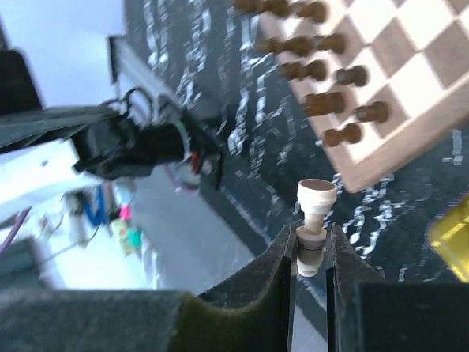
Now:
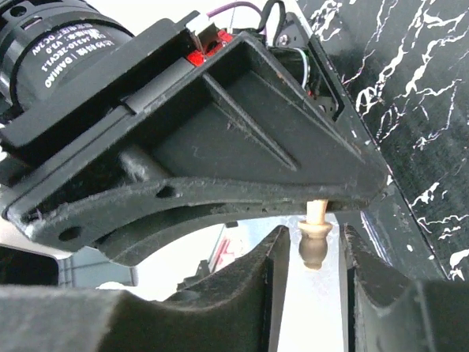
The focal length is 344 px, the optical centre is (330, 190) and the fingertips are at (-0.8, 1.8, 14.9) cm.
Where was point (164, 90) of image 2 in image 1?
out of view
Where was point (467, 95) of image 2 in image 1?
[295, 105]
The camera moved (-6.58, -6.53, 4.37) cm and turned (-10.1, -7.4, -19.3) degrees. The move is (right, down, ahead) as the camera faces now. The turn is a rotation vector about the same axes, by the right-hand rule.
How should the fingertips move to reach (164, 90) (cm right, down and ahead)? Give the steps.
In image 1: out of view, so can't triangulate
Depth: about 12.4 cm
Right of the camera = (x - centre x) * depth / focal length = (164 - 330) * 12.4 / 344 = -6.0 cm
Down from the camera = (y - centre y) * depth / focal length = (90 - 190) * 12.4 / 344 = -3.6 cm
From the fingertips = (right, down, depth) - fingertips = (-6.0, -3.6, 12.4) - (-0.8, 1.8, 14.9) = (-5.2, -5.4, -2.5) cm
Between the fingers? no
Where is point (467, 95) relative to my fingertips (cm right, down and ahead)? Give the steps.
In image 1: (295, 105)
Lens distortion: small
With the camera's turn undone = (295, 105) rotated by (10.1, 7.4, 19.3) degrees = (381, 38)
Disparity in x = 381 - 467 = -86 px
Pixels from centre = 381 - 330 = 51 px
Depth = (focal length * move right - pixels from centre * move ahead) / disparity = (344 * (-6.58) - 51 * 4.37) / (-86) = (-2263.52 - 222.87) / (-86) = -2486.39 / (-86) = 28.9 cm
Right of the camera: about 11.6 cm
Down from the camera: about -8.1 cm
From the fingertips = (right, down, depth) - fingertips = (11.6, -8.1, 28.9) - (-0.8, 1.8, 14.9) = (12.4, -9.9, 14.0) cm
Between the fingers? no
